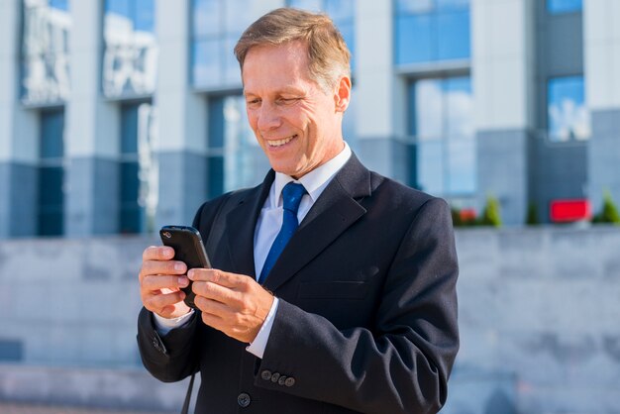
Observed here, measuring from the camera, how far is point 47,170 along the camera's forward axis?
29281 mm

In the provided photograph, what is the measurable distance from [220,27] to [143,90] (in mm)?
3506

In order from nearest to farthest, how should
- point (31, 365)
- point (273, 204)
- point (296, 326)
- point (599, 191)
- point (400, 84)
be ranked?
point (296, 326) → point (273, 204) → point (31, 365) → point (599, 191) → point (400, 84)

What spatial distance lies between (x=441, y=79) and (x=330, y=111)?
22.0 m

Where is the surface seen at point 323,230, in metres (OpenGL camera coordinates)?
(0.04, -0.06, -2.20)

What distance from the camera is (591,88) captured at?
65.9 feet

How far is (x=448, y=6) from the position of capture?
22641 mm

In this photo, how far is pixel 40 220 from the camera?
29.2m

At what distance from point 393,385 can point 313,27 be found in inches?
38.7

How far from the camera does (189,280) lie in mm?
2004

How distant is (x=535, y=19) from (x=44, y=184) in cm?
1826

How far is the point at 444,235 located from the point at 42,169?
29.1 m

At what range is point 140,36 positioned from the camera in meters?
26.7

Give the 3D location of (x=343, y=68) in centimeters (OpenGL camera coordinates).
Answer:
(10, 40, -228)

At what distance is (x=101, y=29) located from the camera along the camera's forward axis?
27.1 m

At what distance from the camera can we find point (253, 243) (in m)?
2.36

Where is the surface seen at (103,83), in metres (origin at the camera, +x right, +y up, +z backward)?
(-7.12, 4.25, -27.11)

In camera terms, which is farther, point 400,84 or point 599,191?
point 400,84

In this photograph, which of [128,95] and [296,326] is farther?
[128,95]

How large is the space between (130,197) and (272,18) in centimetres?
2647

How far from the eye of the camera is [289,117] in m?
2.17

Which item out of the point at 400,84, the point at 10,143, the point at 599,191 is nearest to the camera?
the point at 599,191

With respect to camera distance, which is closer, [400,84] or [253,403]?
[253,403]
